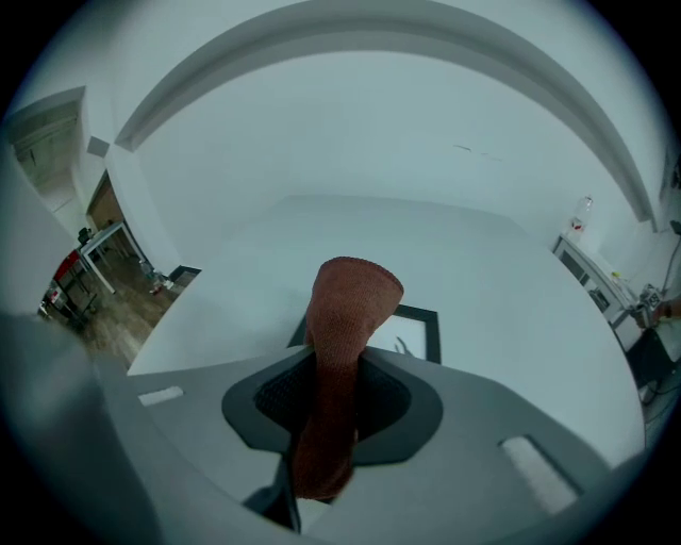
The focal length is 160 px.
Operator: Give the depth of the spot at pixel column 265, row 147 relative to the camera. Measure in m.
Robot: 0.56 metres
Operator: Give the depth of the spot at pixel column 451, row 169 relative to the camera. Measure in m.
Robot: 0.50 metres
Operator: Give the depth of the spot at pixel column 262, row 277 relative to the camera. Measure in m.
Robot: 0.26 metres
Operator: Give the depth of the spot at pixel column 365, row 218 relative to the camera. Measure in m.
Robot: 0.42 metres
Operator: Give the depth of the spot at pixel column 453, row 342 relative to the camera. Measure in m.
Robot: 0.16 metres
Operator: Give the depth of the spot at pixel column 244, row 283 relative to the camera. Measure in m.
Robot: 0.24 metres
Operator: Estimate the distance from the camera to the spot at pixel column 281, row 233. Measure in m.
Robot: 0.37 metres
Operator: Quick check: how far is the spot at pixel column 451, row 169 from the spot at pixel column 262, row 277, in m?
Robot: 0.74 metres
